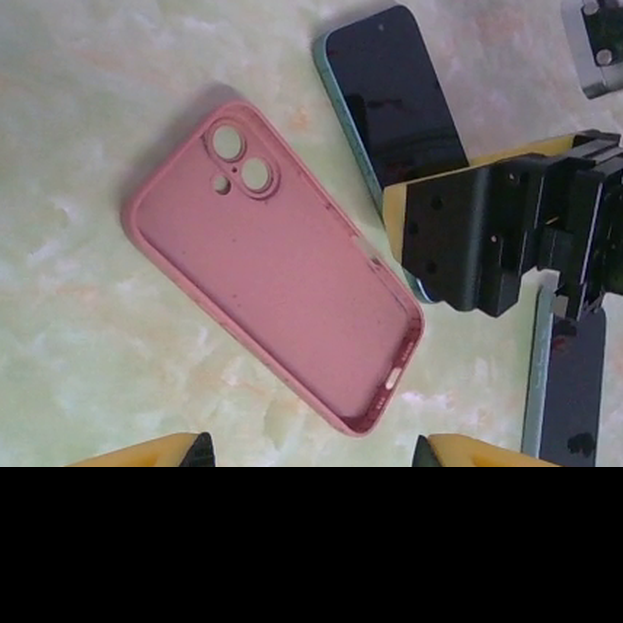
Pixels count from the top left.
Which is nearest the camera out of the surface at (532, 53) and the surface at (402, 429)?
the surface at (402, 429)
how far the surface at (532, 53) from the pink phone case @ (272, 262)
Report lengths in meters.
0.263 metres
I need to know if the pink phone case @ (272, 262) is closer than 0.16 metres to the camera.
no
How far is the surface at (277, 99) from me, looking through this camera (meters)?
0.256 metres
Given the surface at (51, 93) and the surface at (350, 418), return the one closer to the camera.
the surface at (51, 93)
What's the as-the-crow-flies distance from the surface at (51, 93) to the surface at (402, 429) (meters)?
0.218 metres
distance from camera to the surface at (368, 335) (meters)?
0.273 metres
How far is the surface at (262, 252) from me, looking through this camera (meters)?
0.241 metres
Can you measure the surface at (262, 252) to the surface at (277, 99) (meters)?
0.069 metres
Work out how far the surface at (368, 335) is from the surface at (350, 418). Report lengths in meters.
0.039 metres
